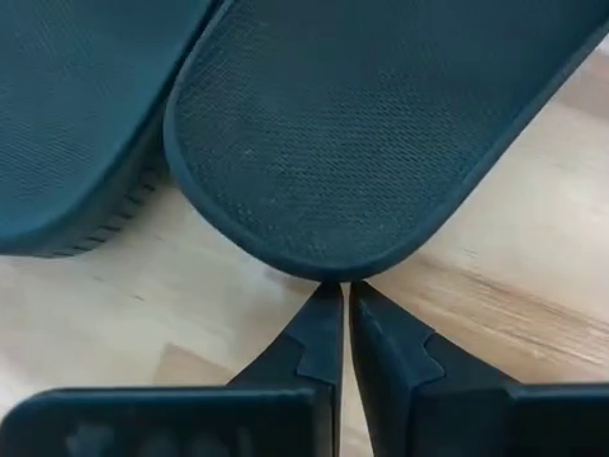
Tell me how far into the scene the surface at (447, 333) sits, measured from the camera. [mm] Approx. 121 mm
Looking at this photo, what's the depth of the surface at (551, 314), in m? Approx. 0.118 m
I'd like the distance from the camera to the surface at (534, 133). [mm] Approx. 120 mm
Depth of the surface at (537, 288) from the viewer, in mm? Approx. 119 mm
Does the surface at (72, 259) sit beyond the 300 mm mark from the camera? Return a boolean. False
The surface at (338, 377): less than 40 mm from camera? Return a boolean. False
